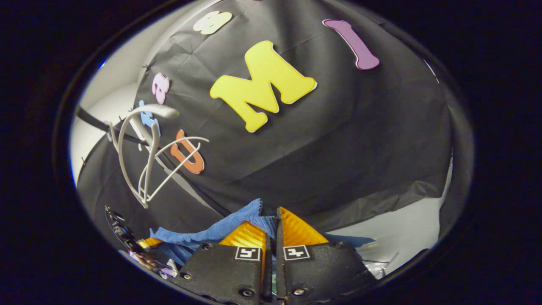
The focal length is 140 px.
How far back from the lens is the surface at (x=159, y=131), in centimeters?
Approximately 67.2 cm
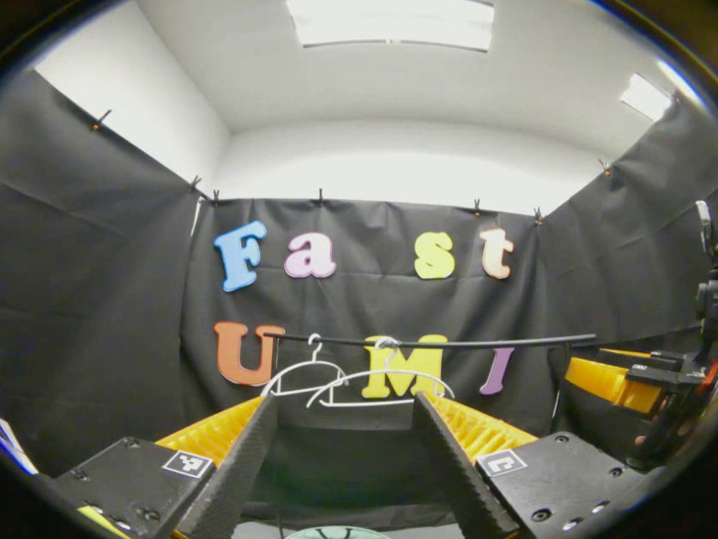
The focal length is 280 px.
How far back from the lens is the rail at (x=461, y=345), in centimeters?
Approximately 51.4 cm
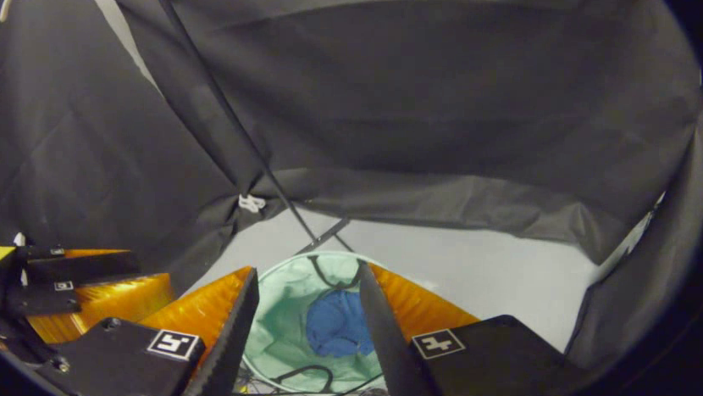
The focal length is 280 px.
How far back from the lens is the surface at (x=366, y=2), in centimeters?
Approximately 37.5 cm
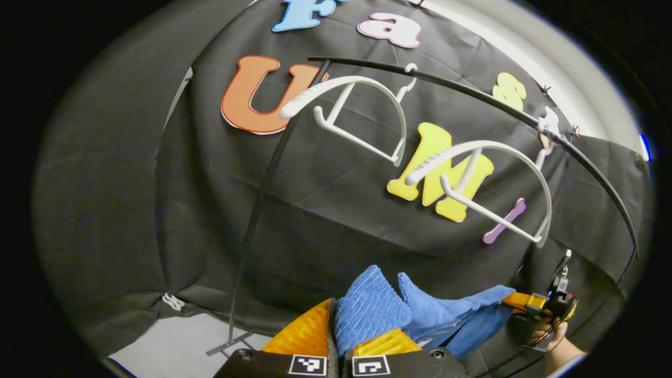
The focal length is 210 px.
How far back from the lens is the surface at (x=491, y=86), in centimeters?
Approximately 50.6 cm
